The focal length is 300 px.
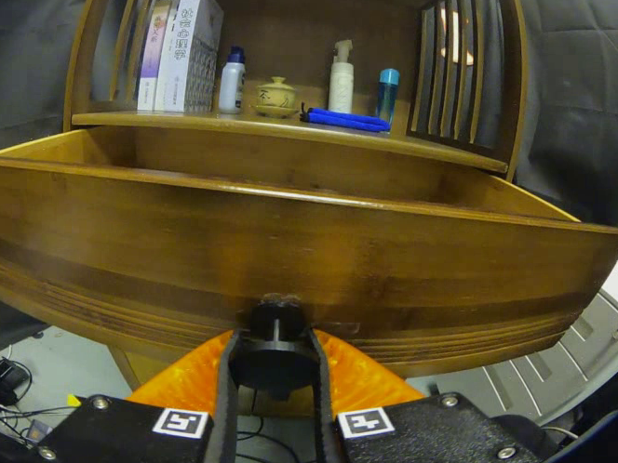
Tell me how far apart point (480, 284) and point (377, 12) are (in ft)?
2.178

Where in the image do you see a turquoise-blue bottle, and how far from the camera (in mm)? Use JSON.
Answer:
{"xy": [388, 93], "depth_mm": 490}

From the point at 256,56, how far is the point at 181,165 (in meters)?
0.334

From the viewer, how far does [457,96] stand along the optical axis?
0.407m

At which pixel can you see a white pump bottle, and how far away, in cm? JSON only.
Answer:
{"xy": [342, 78], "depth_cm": 48.3}

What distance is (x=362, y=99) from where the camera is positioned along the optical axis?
0.579m

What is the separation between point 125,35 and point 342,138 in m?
0.355

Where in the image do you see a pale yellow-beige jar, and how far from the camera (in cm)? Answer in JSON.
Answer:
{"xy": [276, 97], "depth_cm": 45.7}

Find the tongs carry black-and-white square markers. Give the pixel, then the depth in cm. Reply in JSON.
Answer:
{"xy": [180, 422], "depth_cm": 6.0}

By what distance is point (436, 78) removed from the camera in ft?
1.532

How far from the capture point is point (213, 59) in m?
0.463

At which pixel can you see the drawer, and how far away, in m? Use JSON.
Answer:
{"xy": [266, 252], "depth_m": 0.136}

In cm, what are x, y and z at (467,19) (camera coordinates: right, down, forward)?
(28.6, -39.1, 33.0)

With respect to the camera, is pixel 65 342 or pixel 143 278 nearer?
pixel 143 278

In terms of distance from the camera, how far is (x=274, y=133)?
28.1cm

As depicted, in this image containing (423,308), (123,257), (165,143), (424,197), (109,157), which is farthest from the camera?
(424,197)

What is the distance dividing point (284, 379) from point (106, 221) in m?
0.115

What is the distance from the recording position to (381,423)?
62 mm

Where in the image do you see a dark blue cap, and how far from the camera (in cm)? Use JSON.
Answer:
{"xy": [235, 55], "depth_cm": 41.4}

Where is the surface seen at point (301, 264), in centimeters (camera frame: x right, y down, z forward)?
(-0.3, 1.8, 14.0)

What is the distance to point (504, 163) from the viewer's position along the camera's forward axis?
12.21 inches

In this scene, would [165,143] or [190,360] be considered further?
[165,143]

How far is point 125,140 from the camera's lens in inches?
13.82
